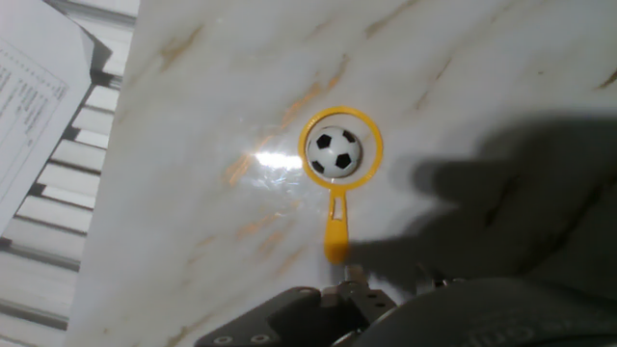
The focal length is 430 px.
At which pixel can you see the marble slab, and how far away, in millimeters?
(193, 115), 319 millimeters

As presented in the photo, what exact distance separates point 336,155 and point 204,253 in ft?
0.402

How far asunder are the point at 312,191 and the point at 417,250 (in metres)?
0.085

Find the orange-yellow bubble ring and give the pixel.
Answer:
[339,115]

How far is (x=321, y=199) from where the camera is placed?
0.312 metres

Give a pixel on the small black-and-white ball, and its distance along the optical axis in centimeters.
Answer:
[335, 150], 27.8 centimeters

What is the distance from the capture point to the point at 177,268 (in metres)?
0.317

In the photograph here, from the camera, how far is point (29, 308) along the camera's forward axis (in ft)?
1.066

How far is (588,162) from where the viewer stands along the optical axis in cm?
30.2

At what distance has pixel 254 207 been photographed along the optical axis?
31.5 centimetres

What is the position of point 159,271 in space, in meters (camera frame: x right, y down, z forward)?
(-0.113, 0.070, 0.318)

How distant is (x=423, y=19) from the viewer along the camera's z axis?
12.21 inches

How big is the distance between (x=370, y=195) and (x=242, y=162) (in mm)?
95

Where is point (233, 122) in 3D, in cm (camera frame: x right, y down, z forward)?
(-5.9, -3.8, 31.7)

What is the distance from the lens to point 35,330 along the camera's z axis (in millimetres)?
324

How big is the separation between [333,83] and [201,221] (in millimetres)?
138

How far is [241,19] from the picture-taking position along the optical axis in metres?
0.318
